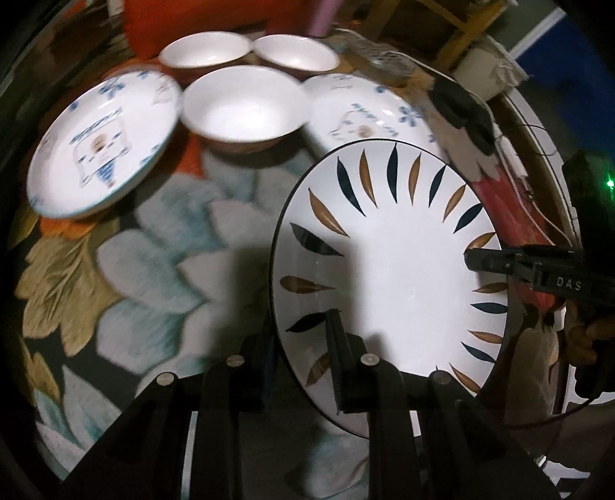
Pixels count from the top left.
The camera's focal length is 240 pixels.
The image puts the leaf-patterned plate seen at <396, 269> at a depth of 6.1 inches.
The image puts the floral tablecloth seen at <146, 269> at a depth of 6.1 inches.
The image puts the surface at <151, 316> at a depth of 5.8 inches.
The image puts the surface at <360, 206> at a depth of 6.0 inches.
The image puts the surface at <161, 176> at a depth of 7.0 inches.
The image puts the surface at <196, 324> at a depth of 6.2 inches.
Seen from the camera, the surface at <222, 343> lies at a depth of 6.3 inches.
